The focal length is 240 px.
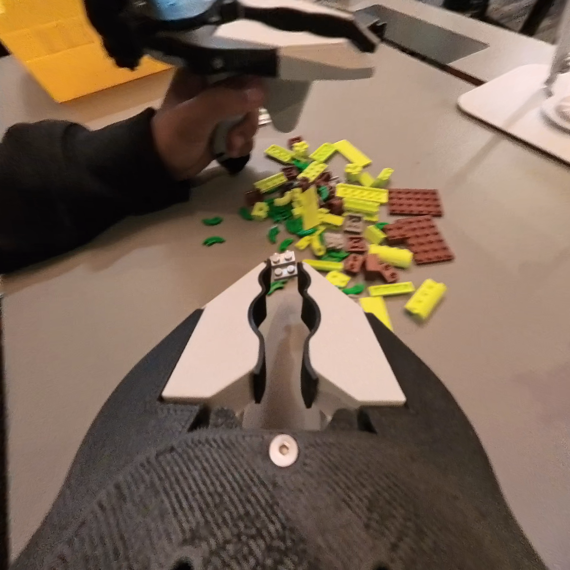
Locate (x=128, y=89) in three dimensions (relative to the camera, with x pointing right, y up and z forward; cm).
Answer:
(-24.2, 30.2, 37.0)

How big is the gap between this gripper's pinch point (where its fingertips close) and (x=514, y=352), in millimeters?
167

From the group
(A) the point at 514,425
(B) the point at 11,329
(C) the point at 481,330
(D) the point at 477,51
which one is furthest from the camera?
(D) the point at 477,51

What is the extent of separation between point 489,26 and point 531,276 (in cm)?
49.7

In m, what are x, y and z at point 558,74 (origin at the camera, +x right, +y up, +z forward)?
(0.330, 0.254, 0.289)

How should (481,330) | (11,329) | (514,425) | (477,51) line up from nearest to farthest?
(514,425) < (481,330) < (11,329) < (477,51)

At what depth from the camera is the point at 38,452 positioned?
15.1 centimetres

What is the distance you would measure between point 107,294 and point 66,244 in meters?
0.07

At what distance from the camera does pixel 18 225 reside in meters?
0.20

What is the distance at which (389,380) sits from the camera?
0.224 ft

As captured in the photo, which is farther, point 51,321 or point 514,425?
point 51,321

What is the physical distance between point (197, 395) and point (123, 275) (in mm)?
191

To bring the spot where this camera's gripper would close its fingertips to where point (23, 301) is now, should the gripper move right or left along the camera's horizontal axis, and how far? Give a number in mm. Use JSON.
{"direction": "left", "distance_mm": 223}

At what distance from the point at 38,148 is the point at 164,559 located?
273mm

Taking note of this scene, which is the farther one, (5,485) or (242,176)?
(242,176)

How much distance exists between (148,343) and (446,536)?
7.53 inches

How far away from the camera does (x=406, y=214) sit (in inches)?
8.75

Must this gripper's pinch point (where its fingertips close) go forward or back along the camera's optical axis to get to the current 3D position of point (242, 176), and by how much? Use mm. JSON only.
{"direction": "forward", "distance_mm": 109}

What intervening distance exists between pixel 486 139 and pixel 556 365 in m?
0.25

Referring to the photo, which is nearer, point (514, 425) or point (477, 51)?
point (514, 425)

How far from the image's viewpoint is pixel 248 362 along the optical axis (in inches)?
2.89

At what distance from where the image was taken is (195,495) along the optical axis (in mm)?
44

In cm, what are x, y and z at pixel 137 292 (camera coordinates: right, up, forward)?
(-12.4, -0.6, 20.1)

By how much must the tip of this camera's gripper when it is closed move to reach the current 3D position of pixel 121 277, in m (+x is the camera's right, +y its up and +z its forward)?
(-0.143, -0.008, 0.057)

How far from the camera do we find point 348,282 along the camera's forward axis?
19.5 centimetres

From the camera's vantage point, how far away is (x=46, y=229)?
20.4cm

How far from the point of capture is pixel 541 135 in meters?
0.26
